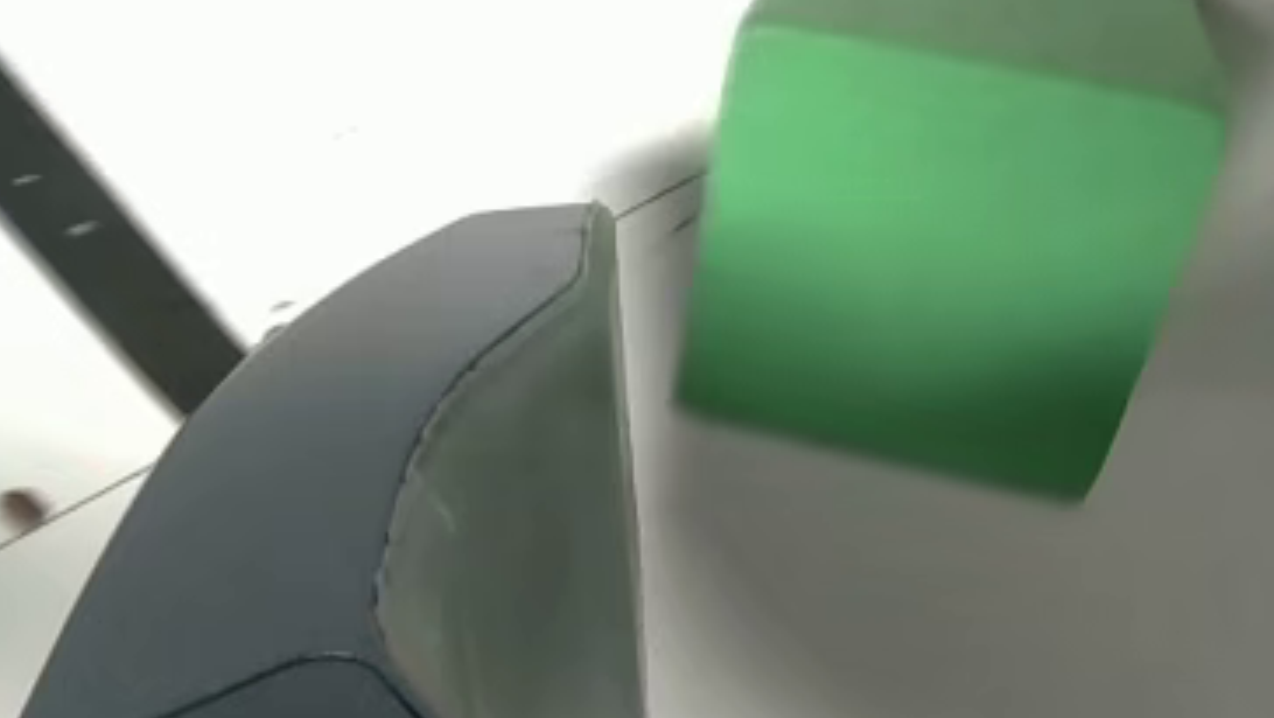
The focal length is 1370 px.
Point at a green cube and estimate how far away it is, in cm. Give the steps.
Pixel: (971, 124)
Endpoints: (719, 147), (1188, 247)
Size in pixels = sqrt((1188 - 719)**2 + (247 - 147)**2) = 480 px
Physical size ~ 3.9 cm
Distance from the camera = focal length * physical size / size in pixels = 1370 * 3.9 / 480 = 11.1 cm
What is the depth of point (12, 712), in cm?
25.0
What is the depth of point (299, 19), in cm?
16.3
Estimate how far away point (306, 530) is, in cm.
8.4
